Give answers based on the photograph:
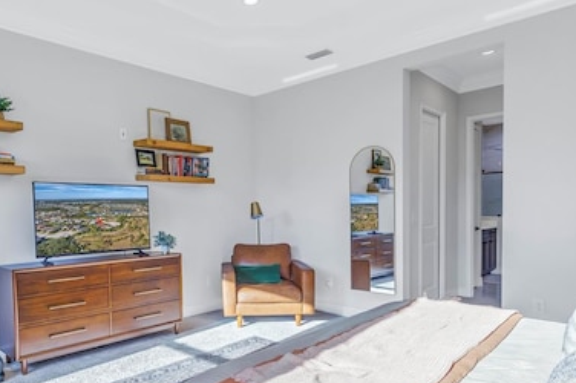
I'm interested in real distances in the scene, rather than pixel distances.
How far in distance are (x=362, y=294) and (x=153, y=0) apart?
3.46 meters

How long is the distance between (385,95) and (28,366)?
4108mm

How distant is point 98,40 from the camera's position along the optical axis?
399 centimetres

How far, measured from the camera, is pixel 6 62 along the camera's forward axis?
344cm

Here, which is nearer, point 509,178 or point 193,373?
point 193,373

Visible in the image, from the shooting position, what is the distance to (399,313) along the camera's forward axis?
2.34 metres

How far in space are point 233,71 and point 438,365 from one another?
165 inches

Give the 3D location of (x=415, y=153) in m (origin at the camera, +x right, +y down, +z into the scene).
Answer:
(1.31, -0.37, 4.92)

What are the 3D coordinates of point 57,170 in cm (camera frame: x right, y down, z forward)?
(-206, -18, 369)

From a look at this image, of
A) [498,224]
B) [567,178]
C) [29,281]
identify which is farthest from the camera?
[498,224]

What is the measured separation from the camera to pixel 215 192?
202 inches

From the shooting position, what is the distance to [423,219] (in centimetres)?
507

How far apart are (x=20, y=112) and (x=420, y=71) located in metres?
3.90

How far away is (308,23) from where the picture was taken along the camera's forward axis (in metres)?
4.12

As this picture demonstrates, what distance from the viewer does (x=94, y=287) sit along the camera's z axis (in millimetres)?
3373

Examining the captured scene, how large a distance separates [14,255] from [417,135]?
4099 millimetres

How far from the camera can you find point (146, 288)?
12.4 feet

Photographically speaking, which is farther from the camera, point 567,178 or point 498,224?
point 498,224

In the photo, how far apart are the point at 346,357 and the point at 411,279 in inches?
128

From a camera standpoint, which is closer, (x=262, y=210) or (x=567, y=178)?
(x=567, y=178)

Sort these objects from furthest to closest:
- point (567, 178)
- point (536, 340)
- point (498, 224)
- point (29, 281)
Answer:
1. point (498, 224)
2. point (567, 178)
3. point (29, 281)
4. point (536, 340)

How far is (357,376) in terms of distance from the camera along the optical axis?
1492mm

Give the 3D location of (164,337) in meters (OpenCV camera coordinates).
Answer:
(-1.16, 1.37, 3.84)
